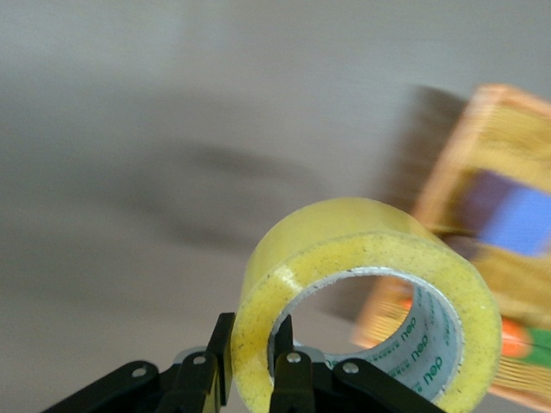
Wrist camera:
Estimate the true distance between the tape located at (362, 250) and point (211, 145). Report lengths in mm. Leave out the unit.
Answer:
274
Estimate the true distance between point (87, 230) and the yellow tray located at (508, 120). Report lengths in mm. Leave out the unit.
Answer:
447
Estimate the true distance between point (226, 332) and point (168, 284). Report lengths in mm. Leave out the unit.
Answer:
287
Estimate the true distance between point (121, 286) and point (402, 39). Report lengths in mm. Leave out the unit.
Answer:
412
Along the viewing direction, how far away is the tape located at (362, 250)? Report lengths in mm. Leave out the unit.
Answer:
114
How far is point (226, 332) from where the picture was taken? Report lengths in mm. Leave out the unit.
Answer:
140
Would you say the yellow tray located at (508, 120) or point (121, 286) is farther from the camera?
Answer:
point (121, 286)
